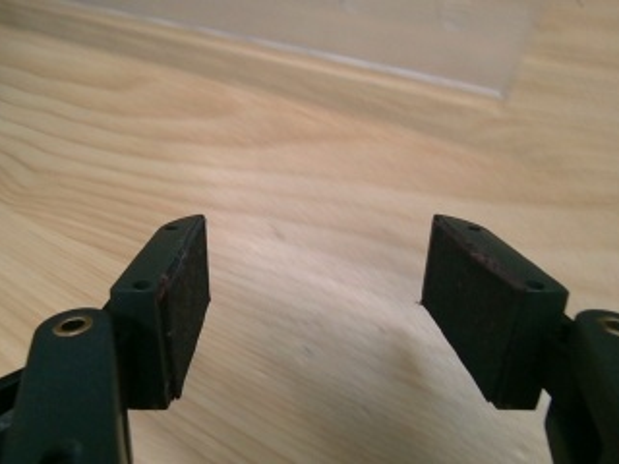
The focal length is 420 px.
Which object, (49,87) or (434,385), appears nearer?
(434,385)

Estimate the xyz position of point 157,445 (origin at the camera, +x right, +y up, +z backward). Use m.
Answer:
(-0.040, -0.057, -0.109)

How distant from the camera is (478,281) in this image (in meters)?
0.084

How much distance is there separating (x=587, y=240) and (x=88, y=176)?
17.8 centimetres

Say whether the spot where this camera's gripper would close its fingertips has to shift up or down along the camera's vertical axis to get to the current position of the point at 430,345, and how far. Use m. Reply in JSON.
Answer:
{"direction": "down", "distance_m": 0.026}

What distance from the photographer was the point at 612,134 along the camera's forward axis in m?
0.159

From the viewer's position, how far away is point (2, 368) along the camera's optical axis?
0.122 meters

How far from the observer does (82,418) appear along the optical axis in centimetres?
4.6

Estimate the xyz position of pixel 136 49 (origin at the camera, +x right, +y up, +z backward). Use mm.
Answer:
(-87, 92, -206)

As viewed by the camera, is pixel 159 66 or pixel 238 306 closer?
pixel 238 306

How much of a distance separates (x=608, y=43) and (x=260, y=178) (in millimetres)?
161

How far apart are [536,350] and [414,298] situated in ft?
0.178

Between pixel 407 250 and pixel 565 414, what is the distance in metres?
0.073

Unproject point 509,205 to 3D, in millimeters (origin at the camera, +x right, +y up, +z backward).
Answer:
(67, 9, -145)

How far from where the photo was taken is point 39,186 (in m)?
0.160

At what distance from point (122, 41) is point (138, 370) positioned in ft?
0.650

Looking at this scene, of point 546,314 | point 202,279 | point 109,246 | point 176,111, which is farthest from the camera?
point 176,111

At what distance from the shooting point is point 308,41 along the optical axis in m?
0.190

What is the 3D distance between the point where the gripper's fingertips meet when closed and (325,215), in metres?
0.036

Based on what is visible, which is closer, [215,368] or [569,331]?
[569,331]

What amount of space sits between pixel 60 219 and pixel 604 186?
19.2cm

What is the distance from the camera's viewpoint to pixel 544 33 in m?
0.193

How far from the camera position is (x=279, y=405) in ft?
0.373

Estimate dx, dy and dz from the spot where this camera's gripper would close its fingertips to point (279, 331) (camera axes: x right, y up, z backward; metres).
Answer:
(-0.011, -0.023, -0.012)

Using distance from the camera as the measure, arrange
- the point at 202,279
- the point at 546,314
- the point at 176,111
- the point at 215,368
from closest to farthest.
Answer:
the point at 546,314, the point at 202,279, the point at 215,368, the point at 176,111

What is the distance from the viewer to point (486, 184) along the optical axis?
150 mm

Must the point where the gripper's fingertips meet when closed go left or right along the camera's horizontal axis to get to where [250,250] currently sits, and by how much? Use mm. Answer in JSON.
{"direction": "left", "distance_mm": 22}
